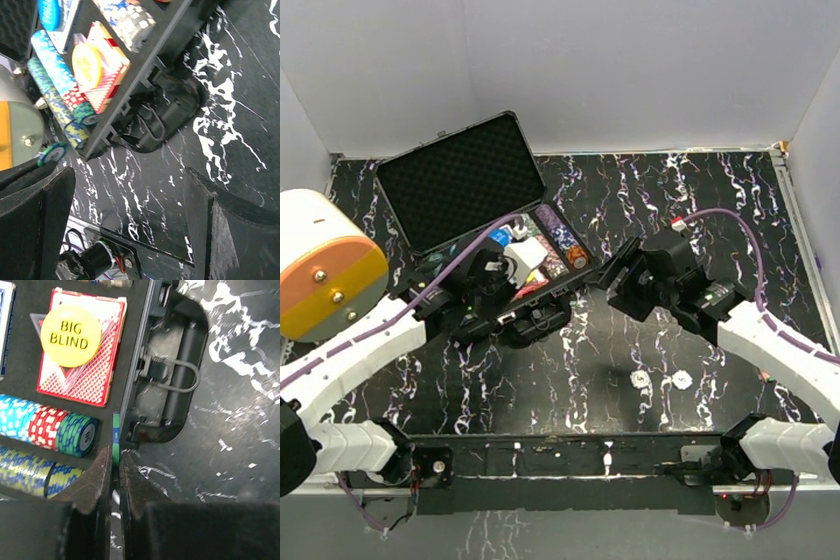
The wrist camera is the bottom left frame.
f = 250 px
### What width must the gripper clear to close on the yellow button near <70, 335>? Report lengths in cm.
roughly 5.1 cm

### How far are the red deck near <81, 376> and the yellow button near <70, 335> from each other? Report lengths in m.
roughly 0.036 m

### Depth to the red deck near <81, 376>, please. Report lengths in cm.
roughly 22.0 cm

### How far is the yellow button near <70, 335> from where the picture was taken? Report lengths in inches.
roughly 7.9 in

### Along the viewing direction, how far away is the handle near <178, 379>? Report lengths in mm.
roughly 240 mm

